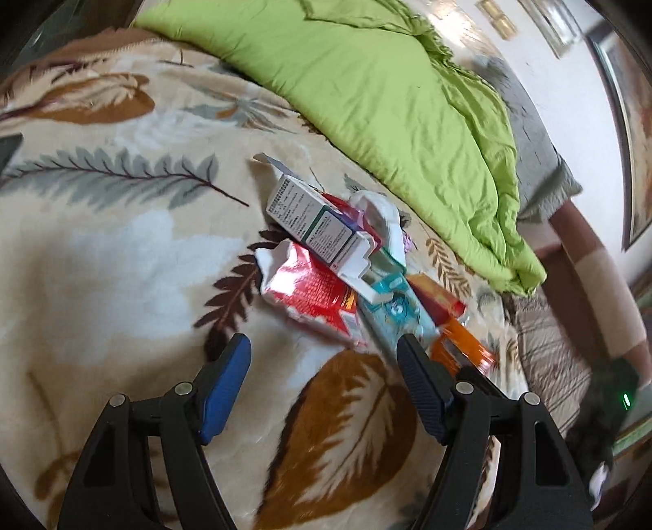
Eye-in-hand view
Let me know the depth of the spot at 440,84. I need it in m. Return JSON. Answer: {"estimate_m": 0.508}
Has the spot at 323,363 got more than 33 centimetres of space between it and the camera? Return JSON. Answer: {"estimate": false}
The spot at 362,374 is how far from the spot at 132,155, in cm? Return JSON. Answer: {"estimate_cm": 24.8}
